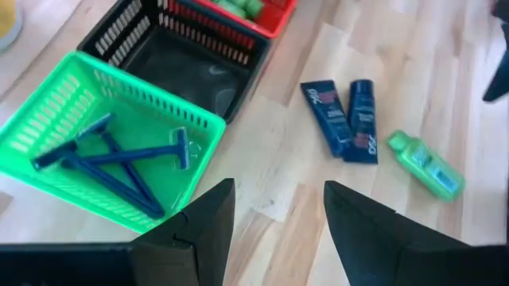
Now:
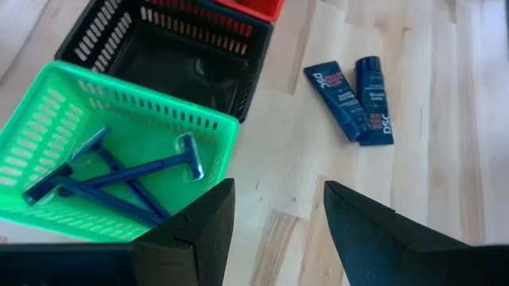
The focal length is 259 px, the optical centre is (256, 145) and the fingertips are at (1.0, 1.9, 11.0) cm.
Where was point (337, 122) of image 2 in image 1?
[324, 137]
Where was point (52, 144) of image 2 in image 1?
[63, 122]
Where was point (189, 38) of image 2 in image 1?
[198, 45]
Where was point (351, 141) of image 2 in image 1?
[334, 155]
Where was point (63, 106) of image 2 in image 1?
[78, 90]
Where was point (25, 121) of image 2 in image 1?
[43, 98]
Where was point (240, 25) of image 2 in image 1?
[243, 37]
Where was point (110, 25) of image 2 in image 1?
[129, 26]
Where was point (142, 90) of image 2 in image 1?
[146, 84]
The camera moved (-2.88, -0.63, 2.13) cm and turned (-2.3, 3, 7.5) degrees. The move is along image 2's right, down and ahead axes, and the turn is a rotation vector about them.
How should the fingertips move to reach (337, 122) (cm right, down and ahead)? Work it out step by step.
In image 1: (324, 137)
Lens distortion: small
Corrected for the turn = (324, 137) rotated by (2.3, -3, -7.5) degrees = (308, 119)
Shift in x = 308 - 337 = -29 px
Pixels from centre = 308 - 256 = 52 px
Depth = (focal length × move right - pixels from centre × move ahead) / shift = (259 × (-2.88) - 52 × 2.13) / (-29) = (-745.92 - 110.76) / (-29) = -856.68 / (-29) = 29.5 cm
Right of the camera = (x - centre x) × depth / focal length = (337 - 256) × 29.5 / 259 = 9.2 cm
Down from the camera = (y - centre y) × depth / focal length = (122 - 145) × 29.5 / 259 = -2.6 cm
Offset = (right, down, depth) - fingertips = (9.2, -2.6, 29.5) - (1.0, 1.9, 11.0) = (8.2, -4.5, 18.5) cm
Would closing now pinch that exact spot? no
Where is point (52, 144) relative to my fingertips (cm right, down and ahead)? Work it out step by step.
In image 1: (63, 122)
Lens distortion: small
Corrected for the turn = (63, 122) rotated by (2.3, -3, -7.5) degrees = (38, 138)
Shift in x = 38 - 52 = -14 px
Pixels from centre = 38 - 256 = -218 px
Depth = (focal length × move right - pixels from centre × move ahead) / shift = (259 × (-2.88) - (-218) × 2.13) / (-14) = (-745.92 - (-464.34)) / (-14) = -281.58 / (-14) = 20.1 cm
Right of the camera ≈ -16.2 cm
Down from the camera ≈ -0.1 cm
Offset = (right, down, depth) - fingertips = (-16.2, -0.1, 20.1) - (1.0, 1.9, 11.0) = (-17.2, -2.0, 9.1) cm
Would closing now pinch that exact spot? no
